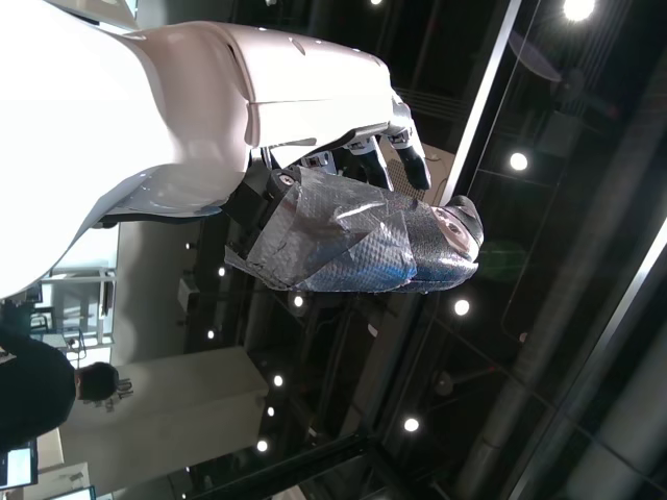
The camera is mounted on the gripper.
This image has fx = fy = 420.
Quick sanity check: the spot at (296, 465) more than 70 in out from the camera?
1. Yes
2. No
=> 2.
